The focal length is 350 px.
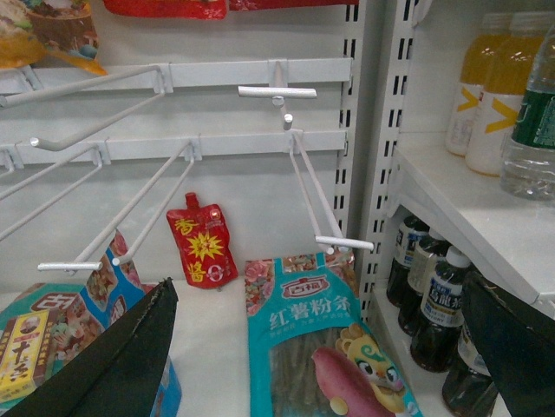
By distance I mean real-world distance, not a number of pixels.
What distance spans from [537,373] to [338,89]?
0.486 m

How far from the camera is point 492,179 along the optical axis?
17.31 inches

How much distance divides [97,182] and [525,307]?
0.574 metres

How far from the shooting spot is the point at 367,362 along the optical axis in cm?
44.0

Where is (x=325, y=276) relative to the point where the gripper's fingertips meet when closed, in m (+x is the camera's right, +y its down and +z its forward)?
(0.058, 0.075, 0.483)

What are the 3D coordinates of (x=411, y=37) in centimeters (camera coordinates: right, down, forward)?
(17.4, -25.1, 47.9)

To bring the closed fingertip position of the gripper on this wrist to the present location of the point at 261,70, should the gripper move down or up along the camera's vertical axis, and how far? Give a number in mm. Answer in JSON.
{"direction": "up", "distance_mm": 216}

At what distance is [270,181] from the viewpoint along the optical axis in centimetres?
56.9

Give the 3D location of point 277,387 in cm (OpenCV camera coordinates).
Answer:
(-0.9, 20.9, 42.8)

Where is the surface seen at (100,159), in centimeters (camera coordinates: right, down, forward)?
(-26.2, -8.4, 48.9)

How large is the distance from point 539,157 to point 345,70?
0.827ft

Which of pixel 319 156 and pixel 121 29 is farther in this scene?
pixel 319 156

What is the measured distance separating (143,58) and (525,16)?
0.450m

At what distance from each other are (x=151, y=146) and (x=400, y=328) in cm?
50.5

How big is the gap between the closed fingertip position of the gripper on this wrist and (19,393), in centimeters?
29.4

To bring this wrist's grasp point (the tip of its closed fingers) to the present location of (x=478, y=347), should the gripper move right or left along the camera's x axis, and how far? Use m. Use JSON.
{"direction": "right", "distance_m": 0.043}

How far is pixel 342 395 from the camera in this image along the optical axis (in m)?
0.397

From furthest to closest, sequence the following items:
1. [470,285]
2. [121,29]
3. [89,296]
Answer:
1. [121,29]
2. [89,296]
3. [470,285]

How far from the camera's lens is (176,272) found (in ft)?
2.087

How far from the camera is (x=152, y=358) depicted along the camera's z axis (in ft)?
0.276

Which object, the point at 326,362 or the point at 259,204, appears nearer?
the point at 326,362

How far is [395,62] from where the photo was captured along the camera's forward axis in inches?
19.47

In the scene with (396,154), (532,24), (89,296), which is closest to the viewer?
(89,296)

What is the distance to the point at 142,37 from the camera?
439 mm

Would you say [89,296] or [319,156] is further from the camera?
[319,156]

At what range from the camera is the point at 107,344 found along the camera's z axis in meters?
0.073

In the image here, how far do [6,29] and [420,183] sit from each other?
51.7 centimetres
